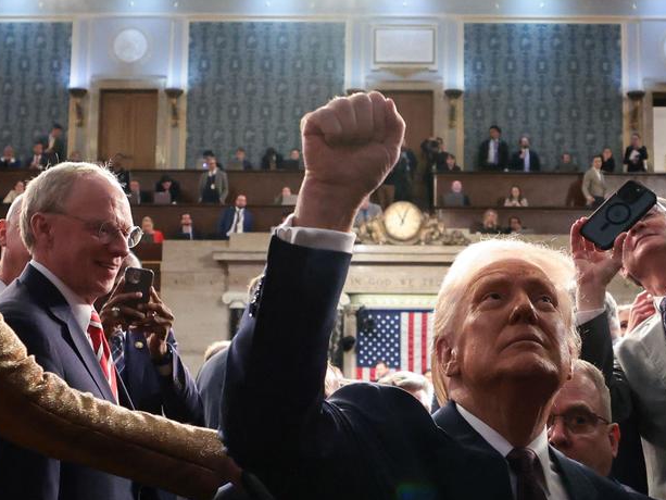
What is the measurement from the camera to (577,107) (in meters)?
14.6

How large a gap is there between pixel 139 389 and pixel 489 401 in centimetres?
143

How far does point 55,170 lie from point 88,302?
343 millimetres

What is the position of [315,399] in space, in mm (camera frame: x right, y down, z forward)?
(-22, 199, 1321)

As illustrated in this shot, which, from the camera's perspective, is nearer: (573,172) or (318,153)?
(318,153)

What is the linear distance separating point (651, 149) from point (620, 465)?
1240cm

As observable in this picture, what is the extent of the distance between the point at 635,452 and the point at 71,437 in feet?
5.82

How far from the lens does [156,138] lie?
15016mm

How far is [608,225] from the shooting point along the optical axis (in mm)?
2372

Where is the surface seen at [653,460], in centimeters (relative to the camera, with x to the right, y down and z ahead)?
(84, 55, 249)

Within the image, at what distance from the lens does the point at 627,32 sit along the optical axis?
14.5 meters

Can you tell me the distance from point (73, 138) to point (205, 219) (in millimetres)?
4007

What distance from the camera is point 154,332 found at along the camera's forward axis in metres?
2.76

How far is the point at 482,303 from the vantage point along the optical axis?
5.57 ft

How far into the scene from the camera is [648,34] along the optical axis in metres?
14.5

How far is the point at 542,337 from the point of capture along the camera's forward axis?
163 centimetres

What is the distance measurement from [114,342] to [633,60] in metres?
13.0

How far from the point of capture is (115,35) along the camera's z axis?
15333 millimetres

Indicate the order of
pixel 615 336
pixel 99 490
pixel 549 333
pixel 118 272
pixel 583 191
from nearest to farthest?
pixel 549 333 < pixel 99 490 < pixel 118 272 < pixel 615 336 < pixel 583 191

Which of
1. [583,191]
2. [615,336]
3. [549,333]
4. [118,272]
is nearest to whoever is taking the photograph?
[549,333]

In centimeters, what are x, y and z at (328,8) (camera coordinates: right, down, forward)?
(-5, -368, 1498)

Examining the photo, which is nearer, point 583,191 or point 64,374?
point 64,374

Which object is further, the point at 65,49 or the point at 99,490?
the point at 65,49
